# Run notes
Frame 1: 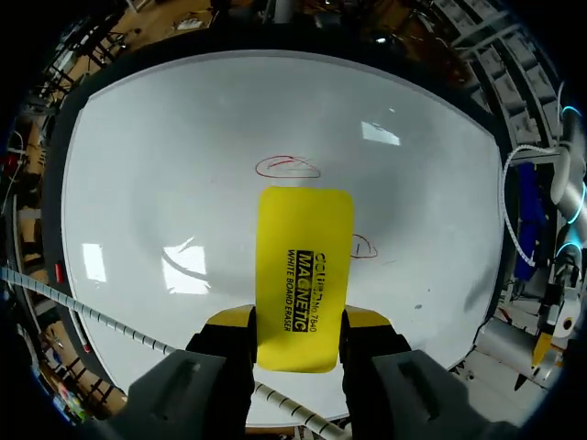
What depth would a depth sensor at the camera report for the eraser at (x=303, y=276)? 3.4 inches.
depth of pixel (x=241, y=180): 6.9 inches.
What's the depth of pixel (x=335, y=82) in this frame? 7.1 inches.
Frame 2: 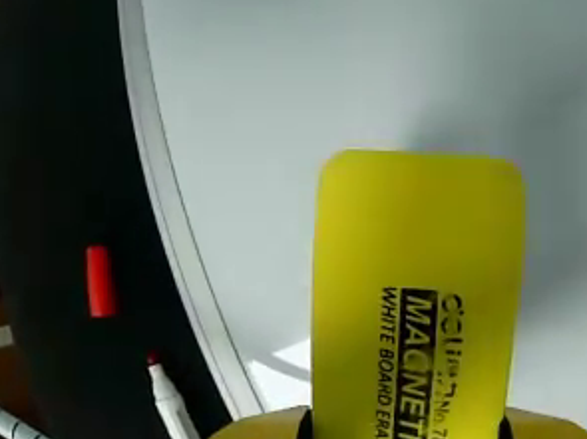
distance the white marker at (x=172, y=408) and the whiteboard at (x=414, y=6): 9.2 inches.
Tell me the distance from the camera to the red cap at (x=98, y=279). 8.3 inches.
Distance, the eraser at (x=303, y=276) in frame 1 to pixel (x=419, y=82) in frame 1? 13.1 inches.
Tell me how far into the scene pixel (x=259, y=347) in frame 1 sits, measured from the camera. 3.4 inches.
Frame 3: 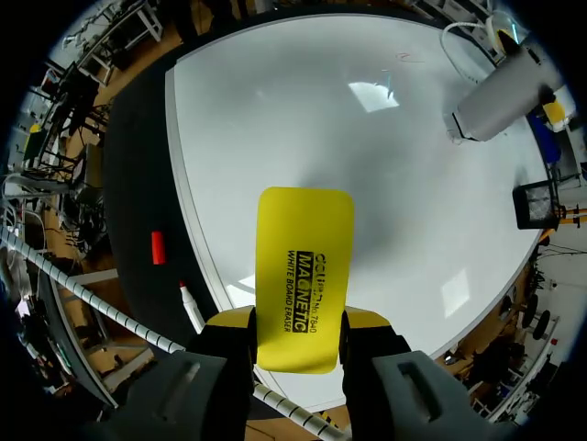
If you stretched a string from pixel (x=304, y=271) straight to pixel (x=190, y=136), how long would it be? 8.1 inches.
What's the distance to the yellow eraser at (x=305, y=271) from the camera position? 3.4 inches.
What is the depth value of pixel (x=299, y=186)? 7.1 inches.
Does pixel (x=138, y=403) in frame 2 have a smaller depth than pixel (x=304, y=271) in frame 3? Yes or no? No.
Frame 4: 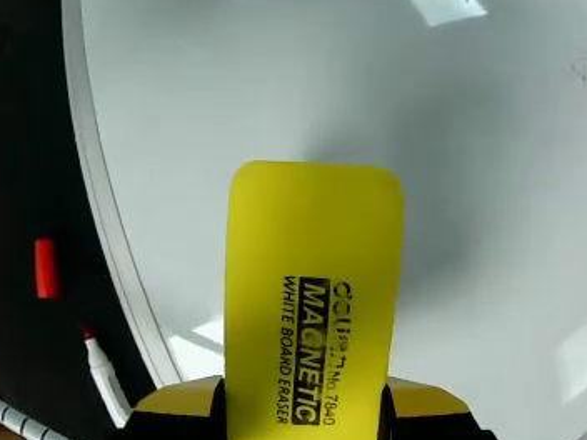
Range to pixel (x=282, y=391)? 3.3 inches.
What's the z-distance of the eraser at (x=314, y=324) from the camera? 3.4 inches.
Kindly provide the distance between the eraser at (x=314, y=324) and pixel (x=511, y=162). 6.4 inches.
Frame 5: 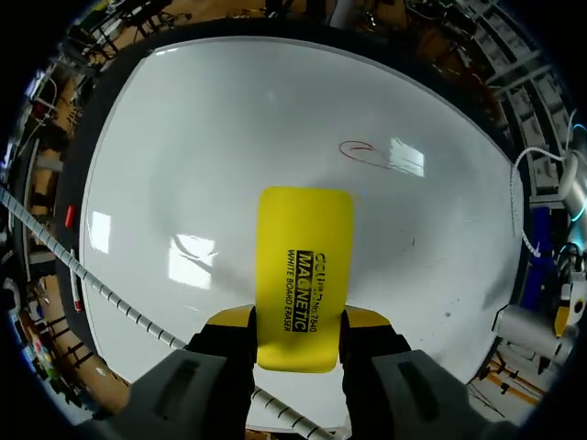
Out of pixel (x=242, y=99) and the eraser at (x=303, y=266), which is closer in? The eraser at (x=303, y=266).
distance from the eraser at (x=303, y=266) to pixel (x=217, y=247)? 4.5 inches.
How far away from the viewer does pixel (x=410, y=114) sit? 7.4 inches.
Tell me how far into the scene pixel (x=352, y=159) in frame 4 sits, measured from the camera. 7.1 inches.
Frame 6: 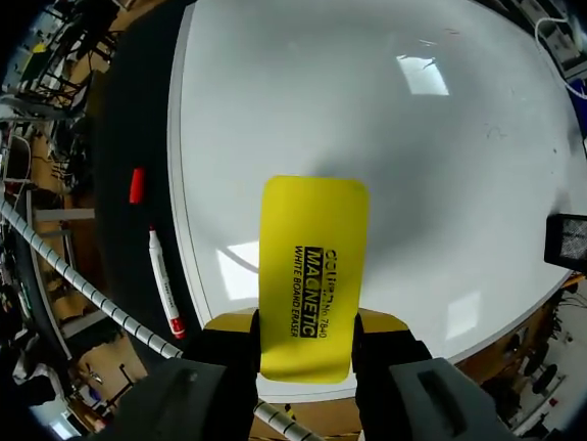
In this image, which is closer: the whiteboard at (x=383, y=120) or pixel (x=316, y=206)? Pixel (x=316, y=206).
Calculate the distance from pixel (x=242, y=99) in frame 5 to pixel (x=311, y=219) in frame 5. 6.7 inches.
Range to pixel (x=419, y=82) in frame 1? 7.8 inches.
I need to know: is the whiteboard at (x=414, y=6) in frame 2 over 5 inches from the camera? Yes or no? Yes.
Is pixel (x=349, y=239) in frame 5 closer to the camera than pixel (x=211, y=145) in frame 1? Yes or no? Yes.
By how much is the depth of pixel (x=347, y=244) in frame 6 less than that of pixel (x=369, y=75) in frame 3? 3.9 inches.
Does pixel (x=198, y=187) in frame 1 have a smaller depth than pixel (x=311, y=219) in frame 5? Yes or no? No.
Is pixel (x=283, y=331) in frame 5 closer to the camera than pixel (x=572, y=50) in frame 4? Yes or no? Yes.
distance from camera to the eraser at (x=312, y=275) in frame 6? 3.4 inches.
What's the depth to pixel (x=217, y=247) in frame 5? 6.7 inches.
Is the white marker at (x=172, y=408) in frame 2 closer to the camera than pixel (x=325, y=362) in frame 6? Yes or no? No.
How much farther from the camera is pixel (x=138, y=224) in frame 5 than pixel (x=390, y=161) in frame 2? 2.8 inches.
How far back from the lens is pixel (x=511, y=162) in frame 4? 6.9 inches.
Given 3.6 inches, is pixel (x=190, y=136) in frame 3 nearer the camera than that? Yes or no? No.
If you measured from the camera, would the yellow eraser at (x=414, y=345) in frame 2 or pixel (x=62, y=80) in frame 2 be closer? The yellow eraser at (x=414, y=345) in frame 2.
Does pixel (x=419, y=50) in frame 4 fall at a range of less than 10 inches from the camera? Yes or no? Yes.
